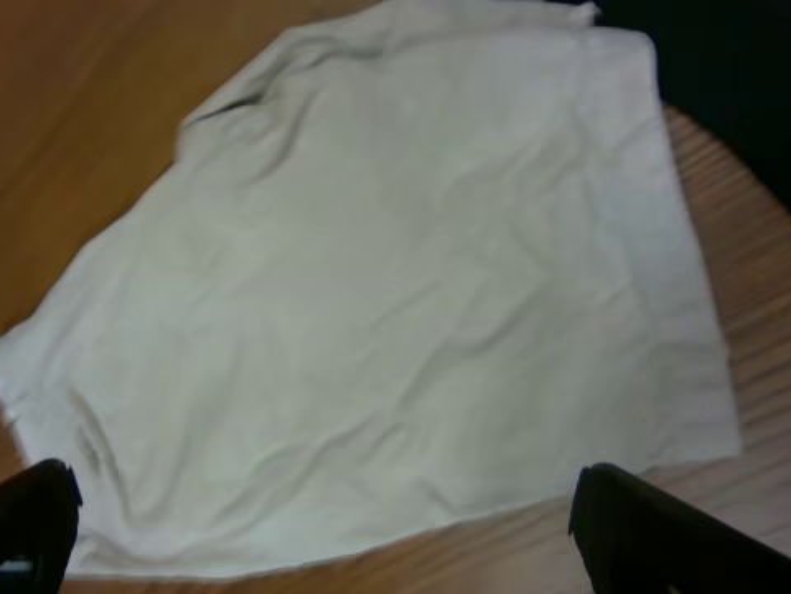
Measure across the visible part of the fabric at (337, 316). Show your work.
Actual size: about 34.0 cm
Edges: (267, 50), (396, 538)
Size in the image = sqrt((396 - 267)^2 + (538 - 50)^2) = 505 px
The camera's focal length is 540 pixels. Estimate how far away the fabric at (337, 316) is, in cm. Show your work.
Distance from the camera = focal length * actual size / size in the image = 540 * 34.0 / 505 = 36.4 cm
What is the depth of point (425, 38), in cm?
31.4
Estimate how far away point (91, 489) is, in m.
0.44
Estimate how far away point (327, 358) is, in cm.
36.7
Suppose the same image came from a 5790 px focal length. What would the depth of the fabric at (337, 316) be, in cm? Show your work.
Distance from the camera = focal length * actual size / size in the image = 5790 * 34.0 / 505 = 389.8 cm
